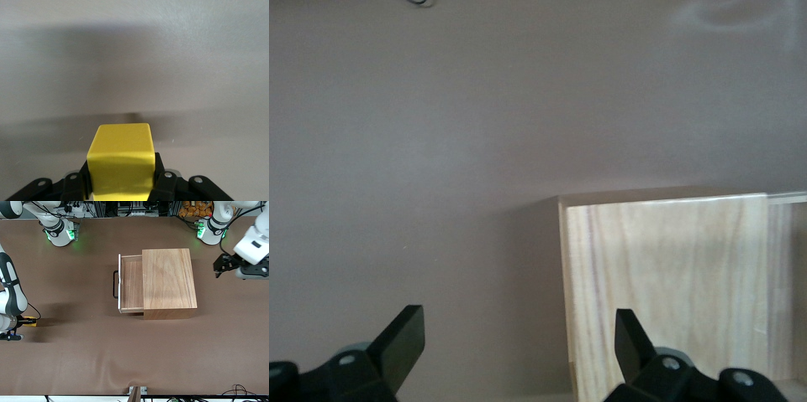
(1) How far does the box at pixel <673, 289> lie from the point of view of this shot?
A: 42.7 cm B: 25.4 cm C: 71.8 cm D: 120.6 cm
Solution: A
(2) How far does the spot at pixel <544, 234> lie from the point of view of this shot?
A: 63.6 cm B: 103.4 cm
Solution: A
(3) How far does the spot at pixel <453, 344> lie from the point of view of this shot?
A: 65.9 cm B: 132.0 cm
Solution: A
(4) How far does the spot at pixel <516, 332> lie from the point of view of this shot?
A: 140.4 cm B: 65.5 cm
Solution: B
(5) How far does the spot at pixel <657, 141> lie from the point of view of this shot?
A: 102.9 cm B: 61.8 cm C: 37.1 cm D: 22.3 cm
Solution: B
